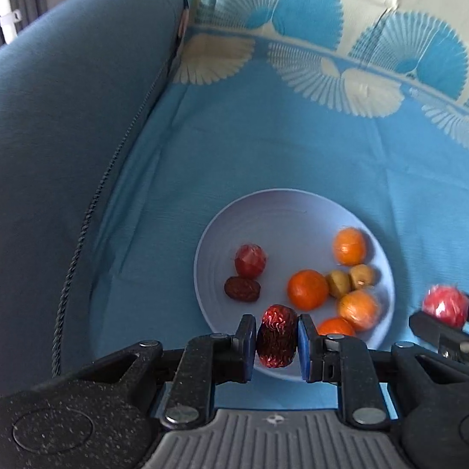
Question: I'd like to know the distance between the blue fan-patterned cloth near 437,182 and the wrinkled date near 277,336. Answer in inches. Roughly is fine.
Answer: The distance is about 16 in.

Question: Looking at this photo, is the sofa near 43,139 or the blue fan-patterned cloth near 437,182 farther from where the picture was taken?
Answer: the blue fan-patterned cloth

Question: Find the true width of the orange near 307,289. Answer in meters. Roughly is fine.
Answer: roughly 0.04 m

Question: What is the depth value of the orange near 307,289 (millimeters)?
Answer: Maybe 279 mm.

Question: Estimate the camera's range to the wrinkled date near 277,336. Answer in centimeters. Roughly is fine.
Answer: Somewhere near 14 cm.

